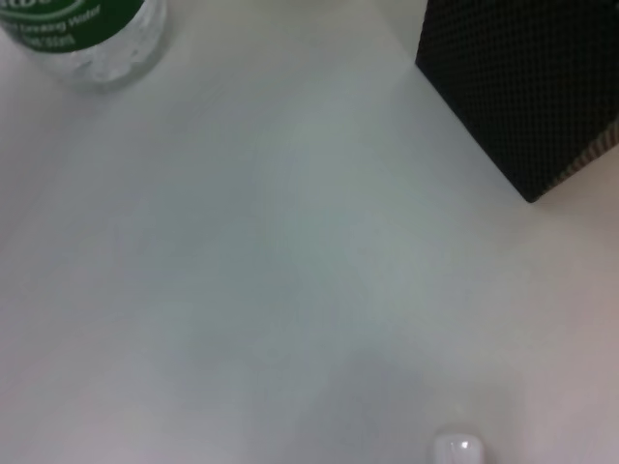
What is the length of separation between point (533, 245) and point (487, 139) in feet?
0.135

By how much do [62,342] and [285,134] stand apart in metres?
0.110

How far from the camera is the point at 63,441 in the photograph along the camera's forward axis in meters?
0.199

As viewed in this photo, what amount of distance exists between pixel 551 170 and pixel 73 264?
0.169m

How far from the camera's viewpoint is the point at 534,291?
0.204m

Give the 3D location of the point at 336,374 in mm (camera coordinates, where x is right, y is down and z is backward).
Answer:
(7, 48, -200)

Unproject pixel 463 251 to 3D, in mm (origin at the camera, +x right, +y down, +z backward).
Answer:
(53, 7, -209)

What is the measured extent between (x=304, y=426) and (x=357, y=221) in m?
0.074

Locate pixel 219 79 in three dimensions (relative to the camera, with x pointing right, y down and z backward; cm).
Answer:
(-3.8, -6.1, -23.3)

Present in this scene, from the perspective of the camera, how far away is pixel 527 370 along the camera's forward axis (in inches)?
7.76

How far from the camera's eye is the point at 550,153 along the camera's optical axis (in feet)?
0.596

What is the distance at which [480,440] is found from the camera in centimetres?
19.2

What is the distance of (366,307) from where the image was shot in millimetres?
206

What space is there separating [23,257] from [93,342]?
0.043m

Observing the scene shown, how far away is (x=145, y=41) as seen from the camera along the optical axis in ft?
0.727

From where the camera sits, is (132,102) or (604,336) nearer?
(604,336)

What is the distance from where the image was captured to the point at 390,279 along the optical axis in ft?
0.682

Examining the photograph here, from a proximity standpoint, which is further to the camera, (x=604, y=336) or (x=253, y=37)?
(x=253, y=37)

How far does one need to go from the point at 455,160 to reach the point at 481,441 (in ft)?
0.323

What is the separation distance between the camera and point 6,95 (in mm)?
236
